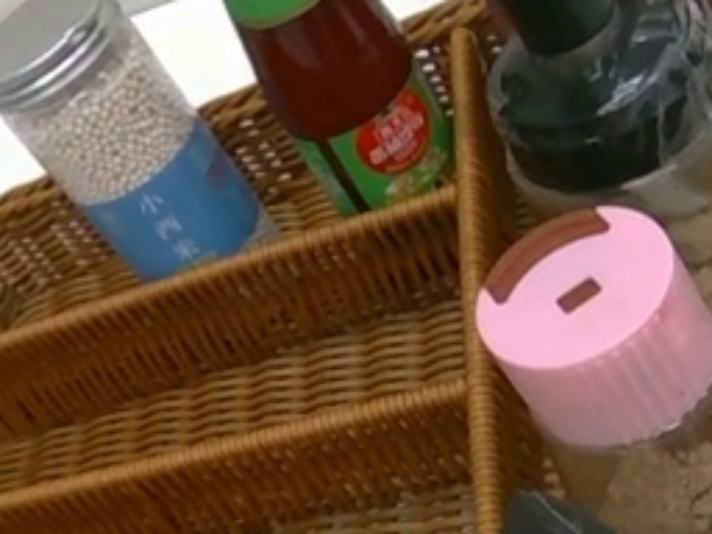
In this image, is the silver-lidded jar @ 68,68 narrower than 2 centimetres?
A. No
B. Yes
A
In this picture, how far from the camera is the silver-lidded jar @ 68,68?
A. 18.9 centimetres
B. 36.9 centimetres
B
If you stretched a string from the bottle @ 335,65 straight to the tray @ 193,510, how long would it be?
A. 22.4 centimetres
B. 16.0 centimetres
B
